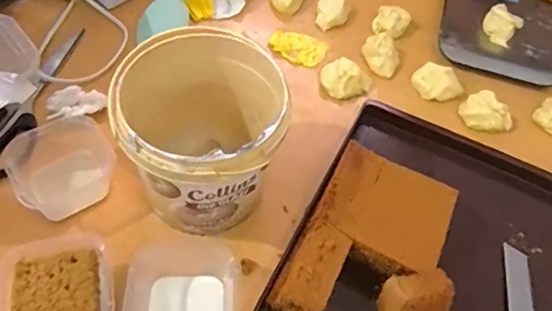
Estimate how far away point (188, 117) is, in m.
0.343
